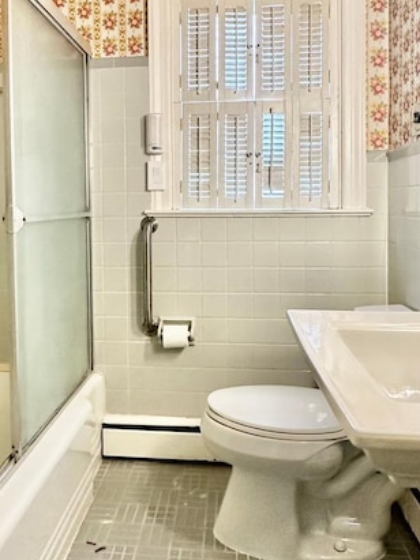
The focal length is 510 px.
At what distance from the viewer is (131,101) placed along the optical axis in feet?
7.27

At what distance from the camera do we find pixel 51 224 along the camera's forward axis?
1.82 meters

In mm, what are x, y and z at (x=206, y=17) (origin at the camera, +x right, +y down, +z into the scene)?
(-17, -1181, 2163)

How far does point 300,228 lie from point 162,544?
4.29 ft

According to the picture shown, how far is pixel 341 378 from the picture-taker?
85 centimetres

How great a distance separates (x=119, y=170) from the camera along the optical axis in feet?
7.40

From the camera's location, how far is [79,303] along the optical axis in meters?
2.20

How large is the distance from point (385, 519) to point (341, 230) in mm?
1080

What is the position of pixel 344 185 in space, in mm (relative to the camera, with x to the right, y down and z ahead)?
(577, -423, 2247)

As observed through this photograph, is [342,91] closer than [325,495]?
No

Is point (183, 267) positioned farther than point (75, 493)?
Yes

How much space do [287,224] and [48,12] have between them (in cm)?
128

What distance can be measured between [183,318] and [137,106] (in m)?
0.97

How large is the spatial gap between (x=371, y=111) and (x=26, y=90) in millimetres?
1437

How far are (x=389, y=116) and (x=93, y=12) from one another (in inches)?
54.8

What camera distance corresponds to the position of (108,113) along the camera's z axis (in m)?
2.23

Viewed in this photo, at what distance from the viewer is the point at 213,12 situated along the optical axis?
2.16 m

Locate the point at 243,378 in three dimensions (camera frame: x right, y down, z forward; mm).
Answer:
(138, 417, 2360)

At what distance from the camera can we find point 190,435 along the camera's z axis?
236 centimetres

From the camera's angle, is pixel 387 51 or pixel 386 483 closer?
pixel 386 483

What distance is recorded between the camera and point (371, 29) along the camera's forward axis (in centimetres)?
215
